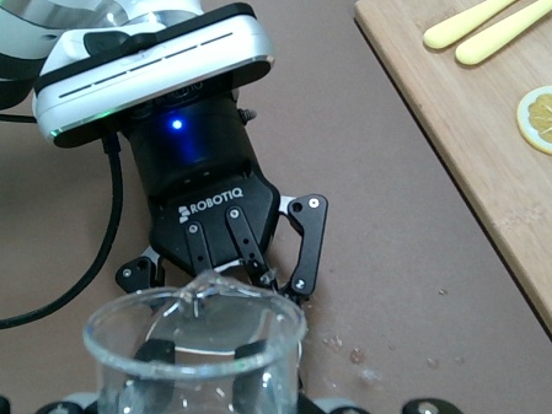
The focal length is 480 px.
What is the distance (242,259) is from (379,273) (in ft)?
0.405

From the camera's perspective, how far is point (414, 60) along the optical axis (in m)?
0.396

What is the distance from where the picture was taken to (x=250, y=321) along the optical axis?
0.163 metres

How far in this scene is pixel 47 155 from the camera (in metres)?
0.433

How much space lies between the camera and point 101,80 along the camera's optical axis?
22.2 centimetres

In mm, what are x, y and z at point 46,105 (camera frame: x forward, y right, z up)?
(218, -109, 49)

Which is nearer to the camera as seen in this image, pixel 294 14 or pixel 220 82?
pixel 220 82

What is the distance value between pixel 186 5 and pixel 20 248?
0.820ft

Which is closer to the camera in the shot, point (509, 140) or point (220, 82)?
point (220, 82)

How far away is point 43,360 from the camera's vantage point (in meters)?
0.353

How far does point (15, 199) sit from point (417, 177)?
34.9 centimetres

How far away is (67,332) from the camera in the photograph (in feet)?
1.182

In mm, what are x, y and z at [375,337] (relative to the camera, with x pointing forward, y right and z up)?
(329, 67, -88)

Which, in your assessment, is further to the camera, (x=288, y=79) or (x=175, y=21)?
(x=288, y=79)

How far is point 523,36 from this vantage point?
0.388 metres

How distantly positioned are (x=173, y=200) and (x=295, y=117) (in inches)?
6.68

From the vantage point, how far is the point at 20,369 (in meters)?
0.353
